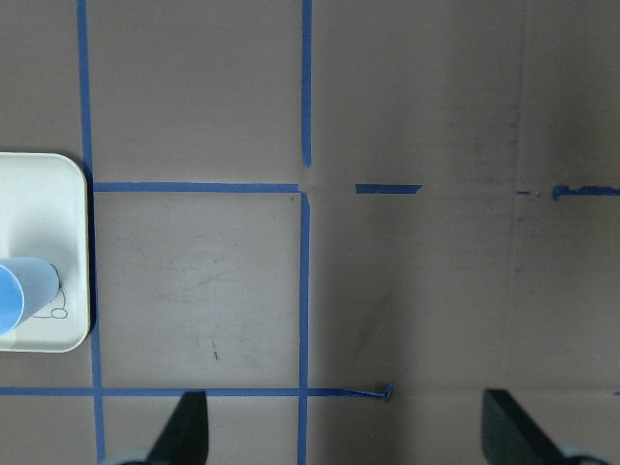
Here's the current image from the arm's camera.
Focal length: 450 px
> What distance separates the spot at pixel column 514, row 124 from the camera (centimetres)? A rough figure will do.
Roughly 50 centimetres
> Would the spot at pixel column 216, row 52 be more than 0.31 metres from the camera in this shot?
Yep
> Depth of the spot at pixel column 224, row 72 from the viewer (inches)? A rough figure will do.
Roughly 19 inches
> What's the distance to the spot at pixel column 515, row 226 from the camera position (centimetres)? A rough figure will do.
Roughly 51 centimetres
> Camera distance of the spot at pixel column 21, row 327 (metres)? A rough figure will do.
Roughly 0.51 metres
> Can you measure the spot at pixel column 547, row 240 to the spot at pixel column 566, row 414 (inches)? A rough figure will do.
Roughly 9 inches
